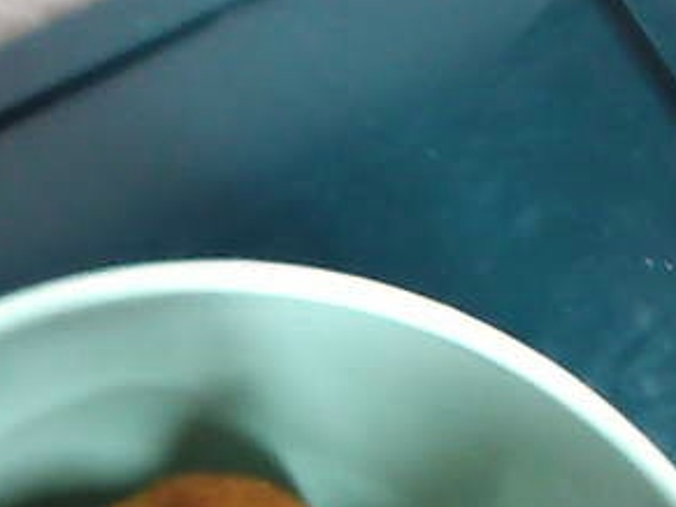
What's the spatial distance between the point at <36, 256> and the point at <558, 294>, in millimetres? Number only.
88

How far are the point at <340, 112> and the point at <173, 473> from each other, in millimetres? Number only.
72

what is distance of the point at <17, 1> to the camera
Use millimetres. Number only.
178

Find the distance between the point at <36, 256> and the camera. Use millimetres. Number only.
164

